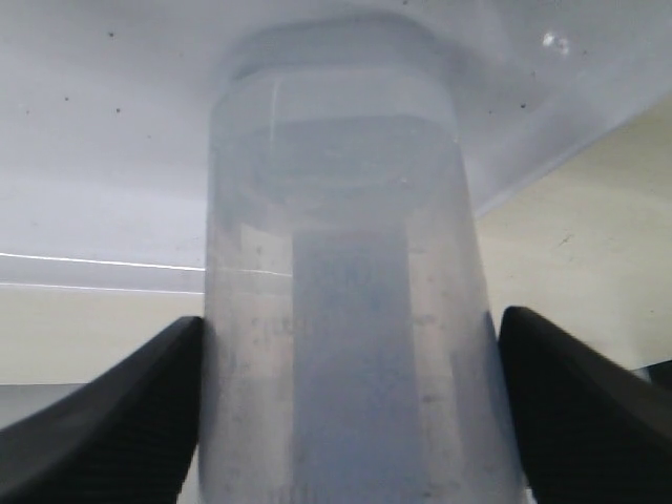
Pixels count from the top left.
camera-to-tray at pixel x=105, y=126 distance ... 14.9 cm.
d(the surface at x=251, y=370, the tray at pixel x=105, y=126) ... 9.0 cm.
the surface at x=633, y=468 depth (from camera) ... 6.7 cm.
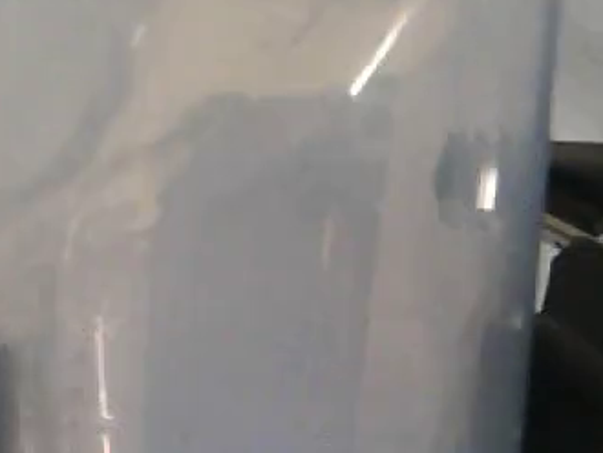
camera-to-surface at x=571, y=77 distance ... 59.9 cm.
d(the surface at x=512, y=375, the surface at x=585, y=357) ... 0.8 cm.
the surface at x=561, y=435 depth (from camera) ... 9.9 cm.
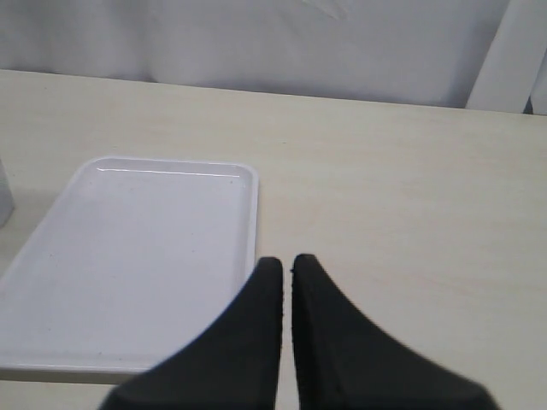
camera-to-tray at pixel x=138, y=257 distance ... 38.6 cm.
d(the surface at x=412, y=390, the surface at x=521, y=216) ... 50.2 cm.
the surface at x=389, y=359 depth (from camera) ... 6.5 cm.
